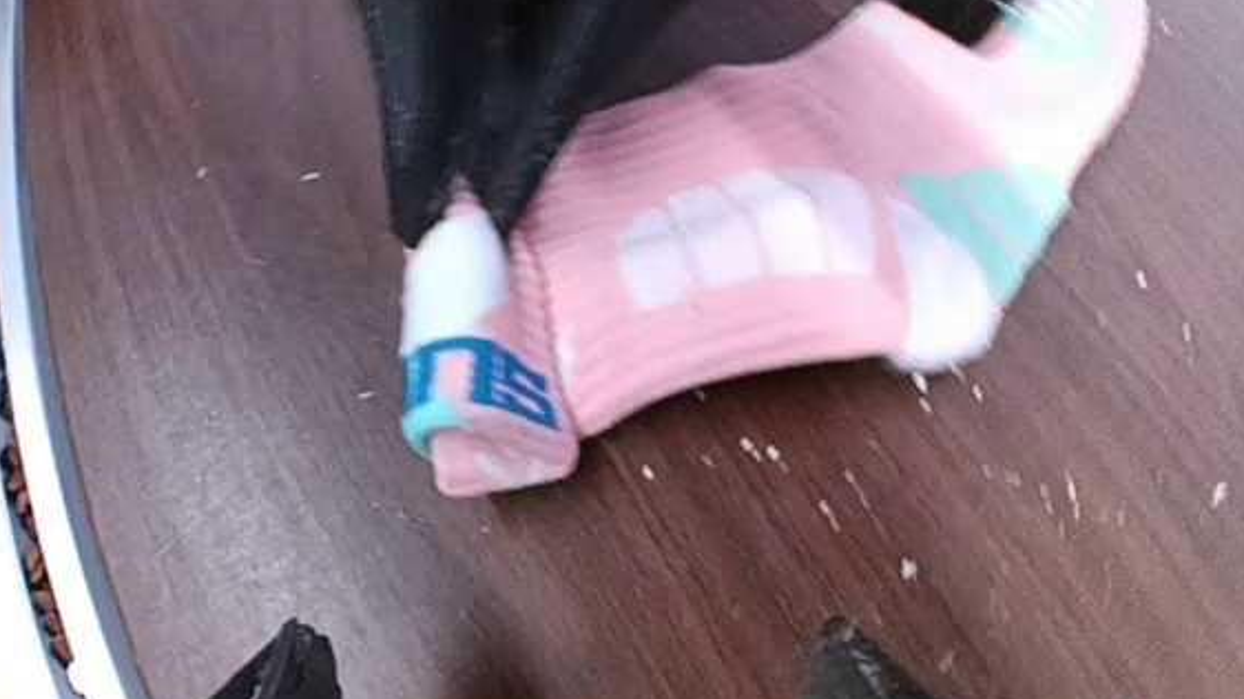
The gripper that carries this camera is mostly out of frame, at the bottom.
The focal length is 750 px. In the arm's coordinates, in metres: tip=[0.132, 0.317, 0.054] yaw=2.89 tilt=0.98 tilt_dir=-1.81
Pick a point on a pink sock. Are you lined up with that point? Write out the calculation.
Pink sock: at (851, 197)
Going straight down, the gripper lands at: (570, 674)
Error right in the picture ≈ 0.065 m
Error up in the picture ≈ 0.096 m
Picture right, in the arm's axes = (cos(yaw), sin(yaw)) = (cos(2.89), sin(2.89)) = (-0.969, 0.249)
Picture up, in the arm's axes = (-sin(yaw), cos(yaw)) = (-0.249, -0.969)
Move = error right · picture right + error up · picture up = 0.065 · (-0.969, 0.249) + 0.096 · (-0.249, -0.969) = (-0.087, -0.077) m
Goal = tip + move = (0.132, 0.317) + (-0.087, -0.077) = (0.045, 0.240) m
Distance to move = √((-0.087)² + (-0.077)²) = 0.116 m
Lined up (within 0.02 m)? 0.116 ≥ 0.02, so no
